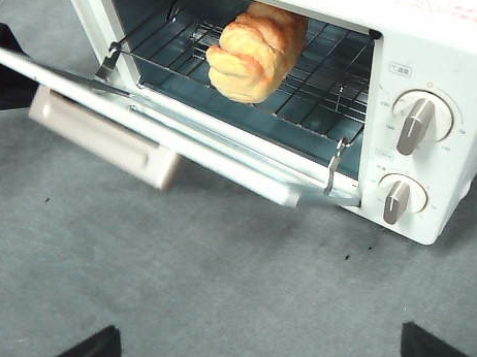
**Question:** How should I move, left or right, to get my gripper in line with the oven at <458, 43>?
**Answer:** Right.

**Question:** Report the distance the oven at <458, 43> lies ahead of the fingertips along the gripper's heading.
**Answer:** 15 centimetres.

